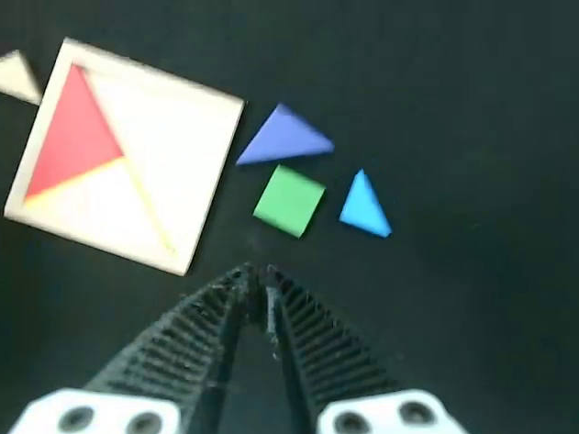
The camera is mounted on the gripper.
Query: How far would I have to move to get from the point at <394, 400> to the point at <459, 187> in a straight line? I need it in cm.
Result: 24.5 cm
Query: How far would I have to move to get from the point at <69, 301> to the point at <318, 61> in a straight line? I need it in cm.
Result: 23.1 cm
Query: How far would I have to move to get from the point at <153, 211> to the point at <325, 283> in a straight line? I need it in cm.
Result: 12.6 cm
Query: depth of the point at <153, 211>
I need it in cm.
Result: 27.8 cm
Query: distance from camera to the point at <490, 373>? I need it in cm.
Result: 30.2 cm
Query: Estimate how far from the lens the point at <325, 283> is. I need it in cm.
Result: 28.9 cm
Query: Which one is closer to the lens, the point at <459, 187> or the point at <394, 400>, in this image?
Result: the point at <394, 400>
Query: So how far away from us is the point at <318, 61> in this picture? I need it in cm.
Result: 28.4 cm
